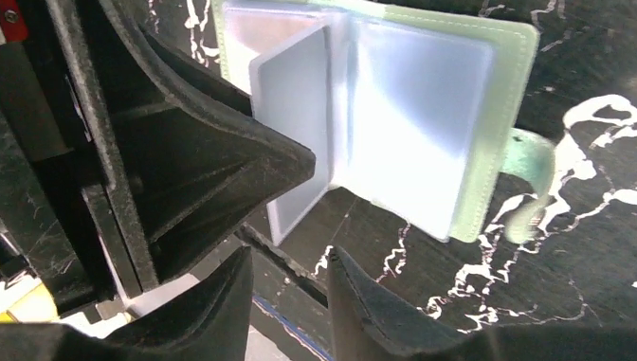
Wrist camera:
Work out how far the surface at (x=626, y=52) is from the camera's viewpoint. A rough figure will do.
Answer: approx. 142mm
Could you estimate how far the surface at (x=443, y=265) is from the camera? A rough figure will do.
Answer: approx. 235mm
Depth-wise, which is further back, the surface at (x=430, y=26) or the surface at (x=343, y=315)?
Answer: the surface at (x=430, y=26)
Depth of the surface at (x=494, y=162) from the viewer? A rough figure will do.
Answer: approx. 177mm
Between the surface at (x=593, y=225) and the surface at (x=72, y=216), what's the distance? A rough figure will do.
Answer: approx. 194mm
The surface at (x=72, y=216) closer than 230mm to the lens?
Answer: yes
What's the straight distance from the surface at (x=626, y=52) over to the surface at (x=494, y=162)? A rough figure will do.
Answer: approx. 56mm
